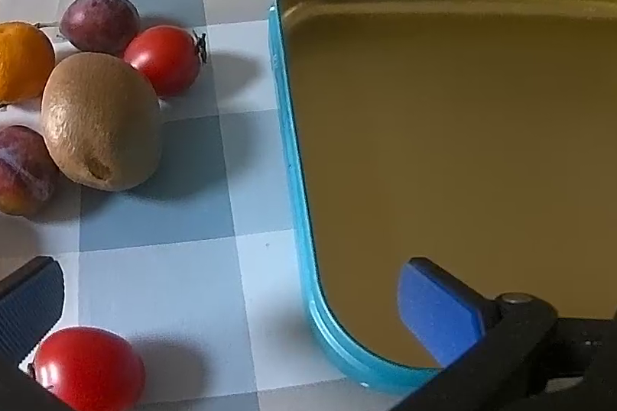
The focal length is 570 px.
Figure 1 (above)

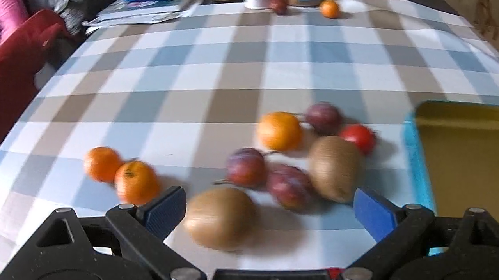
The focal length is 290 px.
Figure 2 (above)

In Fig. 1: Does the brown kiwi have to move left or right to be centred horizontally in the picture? Right
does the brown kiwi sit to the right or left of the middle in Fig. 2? Right
